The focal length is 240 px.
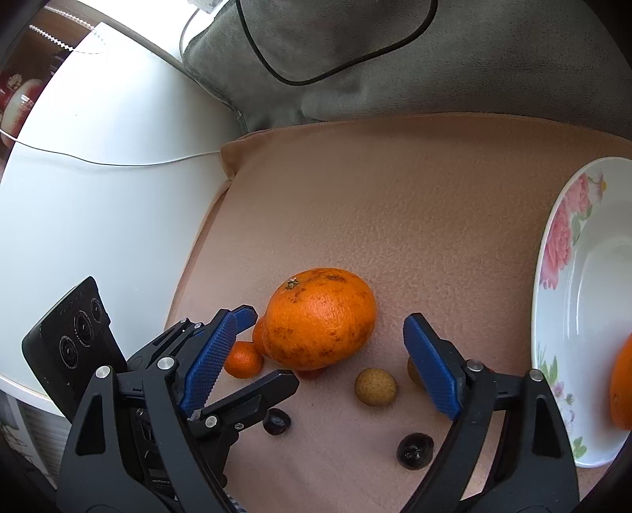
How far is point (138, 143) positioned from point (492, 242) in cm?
41.4

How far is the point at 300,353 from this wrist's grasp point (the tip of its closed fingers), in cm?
2.3

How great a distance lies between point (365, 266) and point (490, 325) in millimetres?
99

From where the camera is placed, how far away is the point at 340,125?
24.6 centimetres

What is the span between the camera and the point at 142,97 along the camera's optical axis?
0.229 metres

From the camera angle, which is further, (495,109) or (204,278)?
(204,278)

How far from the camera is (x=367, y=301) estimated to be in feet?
0.441

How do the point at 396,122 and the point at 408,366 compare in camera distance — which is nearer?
the point at 408,366

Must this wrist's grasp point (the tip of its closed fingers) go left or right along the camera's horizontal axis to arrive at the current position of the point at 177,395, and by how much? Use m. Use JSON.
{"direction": "left", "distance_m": 0.046}

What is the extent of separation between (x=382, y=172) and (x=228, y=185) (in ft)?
0.868

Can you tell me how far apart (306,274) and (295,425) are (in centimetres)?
12.7

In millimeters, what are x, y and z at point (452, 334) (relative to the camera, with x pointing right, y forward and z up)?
(80, 124, -51)

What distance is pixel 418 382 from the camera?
0.119 metres

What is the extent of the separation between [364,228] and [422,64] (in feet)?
0.446

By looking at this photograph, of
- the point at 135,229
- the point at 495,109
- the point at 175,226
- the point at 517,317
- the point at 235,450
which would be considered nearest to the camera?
the point at 517,317

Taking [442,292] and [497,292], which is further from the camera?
[442,292]

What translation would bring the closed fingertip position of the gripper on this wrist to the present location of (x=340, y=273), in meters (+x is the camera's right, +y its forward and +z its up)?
(0.012, 0.015, 0.022)

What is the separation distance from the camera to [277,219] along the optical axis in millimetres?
261

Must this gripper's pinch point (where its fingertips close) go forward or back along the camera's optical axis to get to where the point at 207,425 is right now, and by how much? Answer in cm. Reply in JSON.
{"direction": "back", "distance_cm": 4.6}

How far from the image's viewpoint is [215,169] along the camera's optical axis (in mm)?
355

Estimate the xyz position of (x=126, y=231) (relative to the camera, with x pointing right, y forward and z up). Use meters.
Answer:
(-0.276, 0.270, 0.025)

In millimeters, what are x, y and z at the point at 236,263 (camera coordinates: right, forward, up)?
(-97, 277, -17)

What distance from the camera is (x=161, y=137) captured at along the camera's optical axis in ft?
0.899

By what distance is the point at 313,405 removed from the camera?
0.516 feet

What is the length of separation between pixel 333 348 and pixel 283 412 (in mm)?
102

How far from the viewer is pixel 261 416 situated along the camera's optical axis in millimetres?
97

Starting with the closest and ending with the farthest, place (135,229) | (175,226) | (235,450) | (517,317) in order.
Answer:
(517,317)
(235,450)
(135,229)
(175,226)
